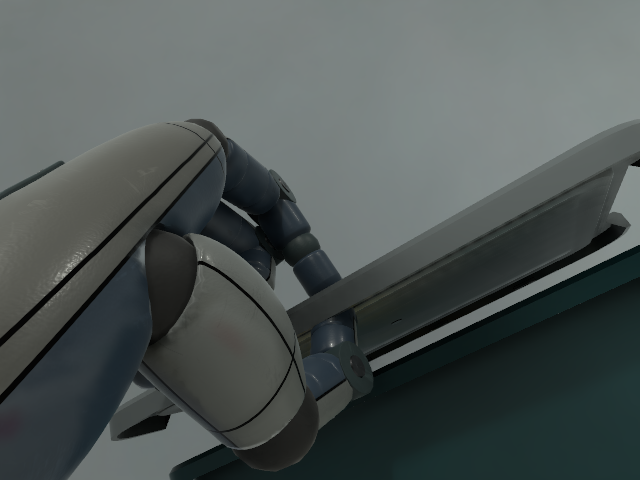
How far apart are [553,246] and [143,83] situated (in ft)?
1.480

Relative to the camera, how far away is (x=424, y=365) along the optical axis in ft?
0.502

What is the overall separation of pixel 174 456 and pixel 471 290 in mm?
278

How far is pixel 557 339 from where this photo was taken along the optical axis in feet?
0.474

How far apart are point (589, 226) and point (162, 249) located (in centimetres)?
19.2

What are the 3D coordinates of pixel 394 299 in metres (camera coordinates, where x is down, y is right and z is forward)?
(0.023, 0.029, 0.178)

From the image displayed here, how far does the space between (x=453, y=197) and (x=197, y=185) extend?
340mm

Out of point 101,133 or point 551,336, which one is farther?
point 101,133

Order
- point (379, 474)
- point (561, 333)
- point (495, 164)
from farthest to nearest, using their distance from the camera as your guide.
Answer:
1. point (495, 164)
2. point (379, 474)
3. point (561, 333)

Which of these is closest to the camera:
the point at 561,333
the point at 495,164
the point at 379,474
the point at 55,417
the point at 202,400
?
the point at 55,417

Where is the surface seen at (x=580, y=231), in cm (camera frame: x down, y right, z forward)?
(-0.4, 11.8, 20.6)

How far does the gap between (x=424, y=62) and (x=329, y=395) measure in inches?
16.44

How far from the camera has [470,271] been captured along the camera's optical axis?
18.8 centimetres

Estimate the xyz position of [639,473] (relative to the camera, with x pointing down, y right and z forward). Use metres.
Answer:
(0.069, 0.095, 0.135)

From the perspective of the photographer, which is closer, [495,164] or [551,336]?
[551,336]

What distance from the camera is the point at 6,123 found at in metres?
0.505

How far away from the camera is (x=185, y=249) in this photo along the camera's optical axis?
0.085 metres

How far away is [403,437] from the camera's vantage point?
0.536 ft

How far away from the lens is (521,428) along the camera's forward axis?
0.148m

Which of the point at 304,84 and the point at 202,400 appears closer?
the point at 202,400

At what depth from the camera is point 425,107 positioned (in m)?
0.441

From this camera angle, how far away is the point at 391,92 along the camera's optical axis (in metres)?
0.452

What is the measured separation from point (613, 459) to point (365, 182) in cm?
31.3
